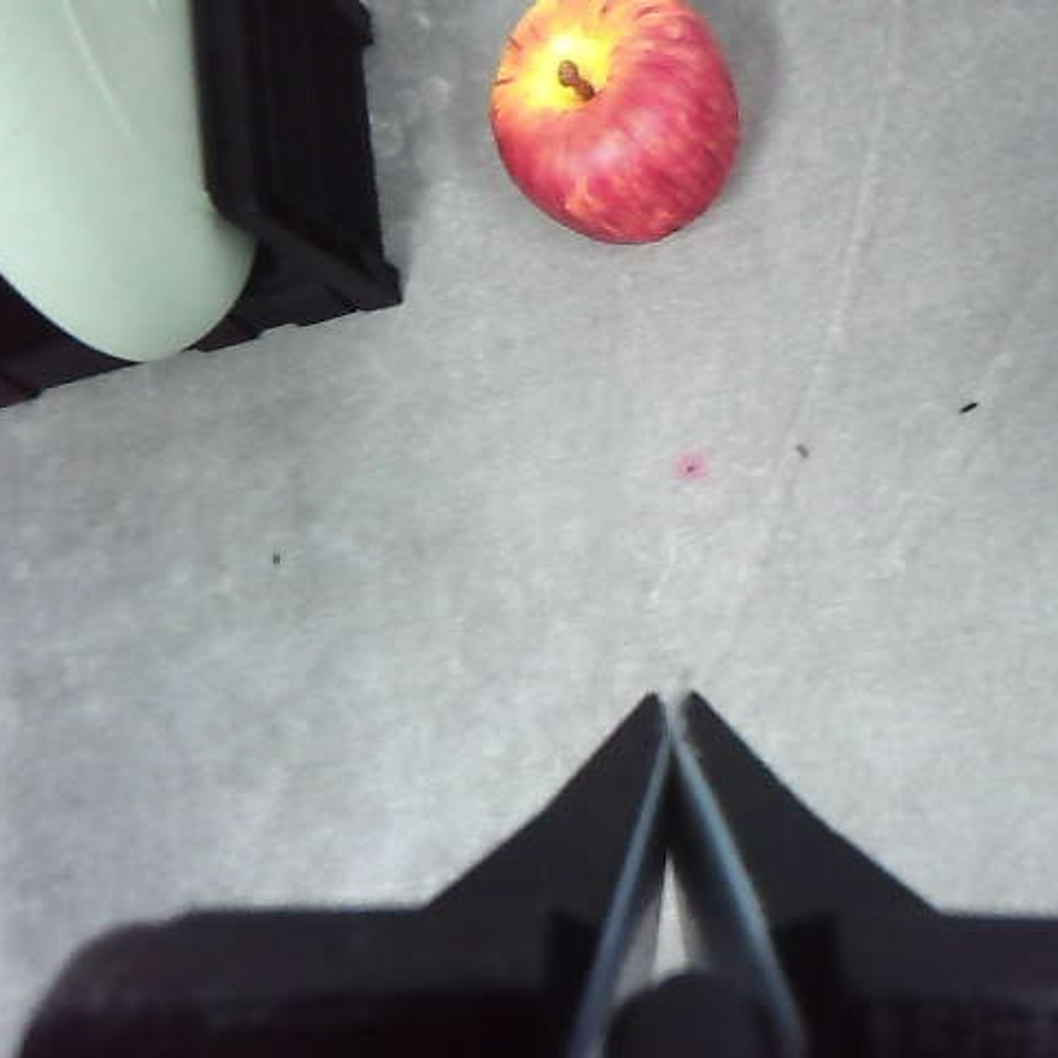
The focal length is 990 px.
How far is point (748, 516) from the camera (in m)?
0.318
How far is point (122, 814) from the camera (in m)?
0.365
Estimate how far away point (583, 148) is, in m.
0.282
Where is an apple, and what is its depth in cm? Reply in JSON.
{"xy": [611, 89], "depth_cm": 27.9}
